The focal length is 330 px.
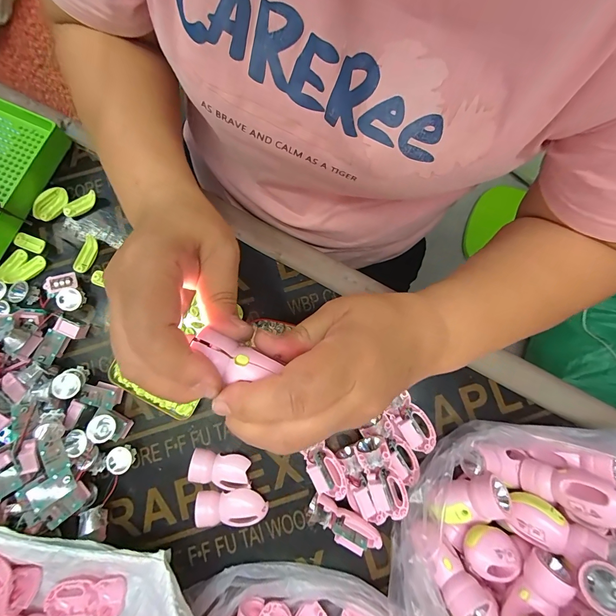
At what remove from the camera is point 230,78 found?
19.8 centimetres

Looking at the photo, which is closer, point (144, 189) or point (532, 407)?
point (144, 189)

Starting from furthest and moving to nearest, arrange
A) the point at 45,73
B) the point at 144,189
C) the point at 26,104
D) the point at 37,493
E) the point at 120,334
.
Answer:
the point at 45,73
the point at 26,104
the point at 37,493
the point at 144,189
the point at 120,334

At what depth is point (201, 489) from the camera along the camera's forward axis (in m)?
0.334

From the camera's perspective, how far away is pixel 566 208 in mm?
257

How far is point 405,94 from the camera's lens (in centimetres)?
19.0

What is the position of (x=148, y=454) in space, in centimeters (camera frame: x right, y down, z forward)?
(-16.2, 14.4, 33.4)

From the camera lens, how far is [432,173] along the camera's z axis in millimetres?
220

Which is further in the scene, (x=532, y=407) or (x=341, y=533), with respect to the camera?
(x=532, y=407)

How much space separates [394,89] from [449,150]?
50 mm

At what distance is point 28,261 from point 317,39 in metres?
0.362

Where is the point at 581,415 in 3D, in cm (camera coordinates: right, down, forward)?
(26.1, 9.9, 34.7)

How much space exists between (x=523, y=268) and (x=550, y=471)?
178 mm

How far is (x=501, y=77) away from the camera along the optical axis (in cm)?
17.0

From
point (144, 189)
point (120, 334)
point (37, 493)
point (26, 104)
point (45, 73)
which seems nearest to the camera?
point (120, 334)

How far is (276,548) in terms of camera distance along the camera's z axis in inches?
13.18

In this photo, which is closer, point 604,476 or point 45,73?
point 604,476

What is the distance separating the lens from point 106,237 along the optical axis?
347 millimetres

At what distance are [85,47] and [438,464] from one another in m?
0.462

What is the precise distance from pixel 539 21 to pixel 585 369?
0.941 meters

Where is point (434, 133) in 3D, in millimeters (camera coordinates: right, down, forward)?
(77, -109, 199)

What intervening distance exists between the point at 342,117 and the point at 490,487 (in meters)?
0.304

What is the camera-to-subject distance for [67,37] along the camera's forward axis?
23.5 cm
